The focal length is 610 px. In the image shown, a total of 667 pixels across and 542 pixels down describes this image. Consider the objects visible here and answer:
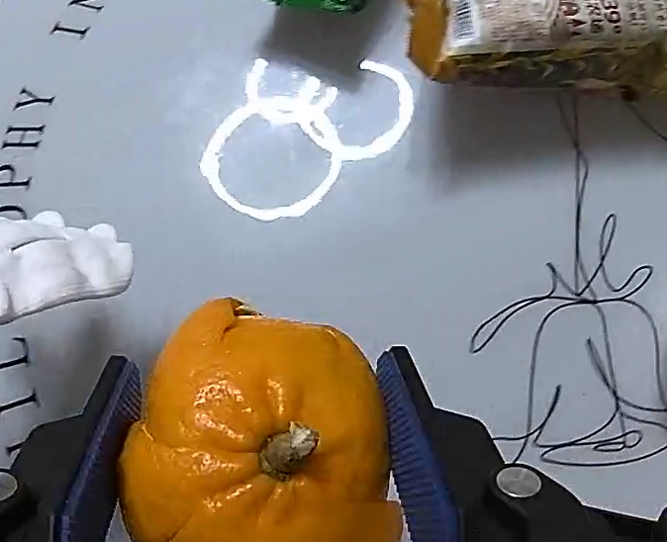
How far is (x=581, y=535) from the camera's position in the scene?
0.227 ft

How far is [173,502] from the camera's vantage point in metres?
0.091

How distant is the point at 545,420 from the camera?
0.211 metres

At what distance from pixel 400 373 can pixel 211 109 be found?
18.6cm

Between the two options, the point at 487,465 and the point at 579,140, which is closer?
the point at 487,465

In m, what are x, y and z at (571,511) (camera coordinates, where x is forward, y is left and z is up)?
(0.074, -0.033, -0.033)

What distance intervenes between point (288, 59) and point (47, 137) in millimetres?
122

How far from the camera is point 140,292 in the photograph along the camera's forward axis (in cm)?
23.9

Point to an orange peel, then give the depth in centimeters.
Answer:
(259, 462), 9.5 centimeters

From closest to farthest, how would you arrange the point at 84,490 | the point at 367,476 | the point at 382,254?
the point at 84,490 → the point at 367,476 → the point at 382,254

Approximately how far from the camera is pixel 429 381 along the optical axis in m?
0.220

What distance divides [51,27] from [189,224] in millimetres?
150

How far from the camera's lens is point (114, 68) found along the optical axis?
27.1 cm

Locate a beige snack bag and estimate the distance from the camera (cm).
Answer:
(606, 27), 19.5 cm

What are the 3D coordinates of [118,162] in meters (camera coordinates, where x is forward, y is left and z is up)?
(0.256, 0.096, 0.048)

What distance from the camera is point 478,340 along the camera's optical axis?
0.728 ft

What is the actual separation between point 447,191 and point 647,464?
135 mm

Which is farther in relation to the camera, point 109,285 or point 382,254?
point 382,254

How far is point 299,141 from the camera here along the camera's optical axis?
0.822 feet
